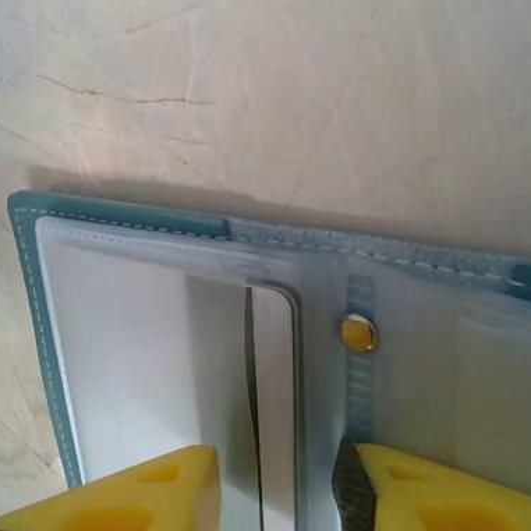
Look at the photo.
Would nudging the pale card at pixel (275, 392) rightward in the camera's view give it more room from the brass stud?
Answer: no
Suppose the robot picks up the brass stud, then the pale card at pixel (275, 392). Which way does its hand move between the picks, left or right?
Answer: left
